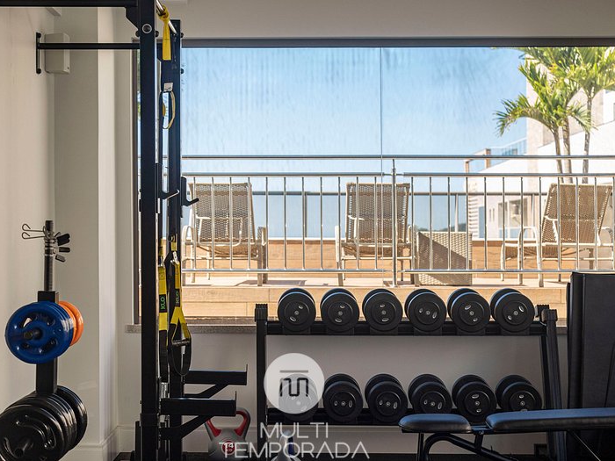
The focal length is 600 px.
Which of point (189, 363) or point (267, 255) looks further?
point (267, 255)

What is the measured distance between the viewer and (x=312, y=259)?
4764 mm

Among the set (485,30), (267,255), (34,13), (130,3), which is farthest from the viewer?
(267,255)

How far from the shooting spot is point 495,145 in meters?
4.46

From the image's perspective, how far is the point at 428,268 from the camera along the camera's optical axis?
451 cm

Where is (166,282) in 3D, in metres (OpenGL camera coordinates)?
(-0.63, -0.23, -2.68)

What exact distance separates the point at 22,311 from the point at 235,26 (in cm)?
207

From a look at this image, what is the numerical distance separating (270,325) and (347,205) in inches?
59.9

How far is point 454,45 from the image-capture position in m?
3.63

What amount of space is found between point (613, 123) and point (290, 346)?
2481 millimetres

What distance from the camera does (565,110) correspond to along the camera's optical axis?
411cm

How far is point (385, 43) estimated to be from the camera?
11.9ft

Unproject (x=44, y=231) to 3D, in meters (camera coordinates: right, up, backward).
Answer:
(-1.09, 0.00, -2.48)

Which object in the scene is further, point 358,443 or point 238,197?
point 238,197

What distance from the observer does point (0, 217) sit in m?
2.64

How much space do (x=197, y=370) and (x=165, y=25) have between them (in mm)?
1668

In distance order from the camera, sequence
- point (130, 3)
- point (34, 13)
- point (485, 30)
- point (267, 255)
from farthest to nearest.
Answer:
point (267, 255) → point (485, 30) → point (34, 13) → point (130, 3)

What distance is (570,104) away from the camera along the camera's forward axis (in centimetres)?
408

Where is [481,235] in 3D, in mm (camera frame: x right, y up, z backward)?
(1349, -41, -4722)

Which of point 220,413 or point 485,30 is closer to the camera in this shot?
point 220,413

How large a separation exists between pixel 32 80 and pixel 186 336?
1.52 meters

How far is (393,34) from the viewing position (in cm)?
358

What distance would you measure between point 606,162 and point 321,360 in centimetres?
249
